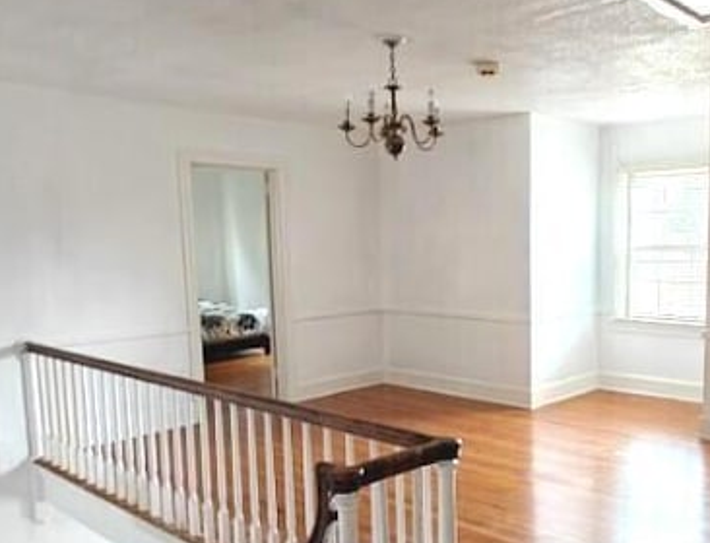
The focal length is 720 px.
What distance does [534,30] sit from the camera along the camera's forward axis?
3.54m

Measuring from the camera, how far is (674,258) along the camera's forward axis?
252 inches

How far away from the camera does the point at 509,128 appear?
613 cm

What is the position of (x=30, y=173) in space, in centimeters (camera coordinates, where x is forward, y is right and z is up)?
(488, -211, 63)

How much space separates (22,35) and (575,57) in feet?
9.37

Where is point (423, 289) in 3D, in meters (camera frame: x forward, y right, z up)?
(6.90, 0.66, -0.18)

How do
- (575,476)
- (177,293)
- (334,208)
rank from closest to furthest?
(575,476), (177,293), (334,208)

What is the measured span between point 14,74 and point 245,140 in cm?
200

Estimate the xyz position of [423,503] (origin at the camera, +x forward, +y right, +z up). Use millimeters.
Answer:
(2363, 232, -778)

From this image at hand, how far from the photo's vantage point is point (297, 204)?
6.58 meters

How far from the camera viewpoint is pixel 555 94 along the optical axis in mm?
5203

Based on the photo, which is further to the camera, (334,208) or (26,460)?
(334,208)

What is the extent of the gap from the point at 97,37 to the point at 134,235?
195cm

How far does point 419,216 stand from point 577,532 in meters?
3.85

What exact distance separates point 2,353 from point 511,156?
4121 millimetres

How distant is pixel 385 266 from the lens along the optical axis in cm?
722

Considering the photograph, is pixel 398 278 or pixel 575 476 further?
pixel 398 278

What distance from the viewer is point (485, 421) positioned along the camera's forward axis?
5.68 m

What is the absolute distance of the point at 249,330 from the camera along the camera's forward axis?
30.9 feet

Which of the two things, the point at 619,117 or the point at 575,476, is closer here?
the point at 575,476

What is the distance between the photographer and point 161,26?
3477 mm

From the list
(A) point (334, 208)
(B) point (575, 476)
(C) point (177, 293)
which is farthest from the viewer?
(A) point (334, 208)

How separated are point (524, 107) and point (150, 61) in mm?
2936
